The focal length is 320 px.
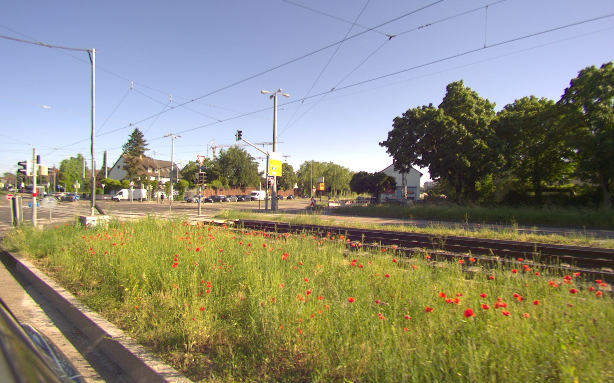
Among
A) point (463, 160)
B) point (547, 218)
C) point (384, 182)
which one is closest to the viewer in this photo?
point (547, 218)

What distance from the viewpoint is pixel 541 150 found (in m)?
33.8

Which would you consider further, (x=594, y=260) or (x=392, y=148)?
(x=392, y=148)

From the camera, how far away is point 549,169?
1239 inches

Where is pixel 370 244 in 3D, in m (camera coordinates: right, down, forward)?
(2.14, 1.66, 9.98)

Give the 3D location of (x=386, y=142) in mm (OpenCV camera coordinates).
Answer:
(8408, -4604, 31739)

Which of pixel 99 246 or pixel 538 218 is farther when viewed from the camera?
pixel 538 218

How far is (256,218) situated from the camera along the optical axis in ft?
59.9

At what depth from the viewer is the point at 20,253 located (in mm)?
7170

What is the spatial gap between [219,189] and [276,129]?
158ft

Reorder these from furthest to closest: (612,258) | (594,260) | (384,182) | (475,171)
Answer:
1. (384,182)
2. (475,171)
3. (612,258)
4. (594,260)

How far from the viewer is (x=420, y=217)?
25900 mm

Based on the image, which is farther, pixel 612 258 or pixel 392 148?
pixel 392 148

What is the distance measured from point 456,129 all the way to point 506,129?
23.1 ft

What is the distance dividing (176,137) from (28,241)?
55011mm

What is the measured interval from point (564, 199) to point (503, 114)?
1073 cm

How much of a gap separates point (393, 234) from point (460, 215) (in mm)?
13885

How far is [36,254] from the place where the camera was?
7094 mm

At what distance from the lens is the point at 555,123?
3114 centimetres

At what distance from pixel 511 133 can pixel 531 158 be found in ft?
16.7

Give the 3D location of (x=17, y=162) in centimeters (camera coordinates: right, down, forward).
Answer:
(-1132, -106, 1268)

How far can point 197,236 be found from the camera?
7834 millimetres

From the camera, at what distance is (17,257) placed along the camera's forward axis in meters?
6.94
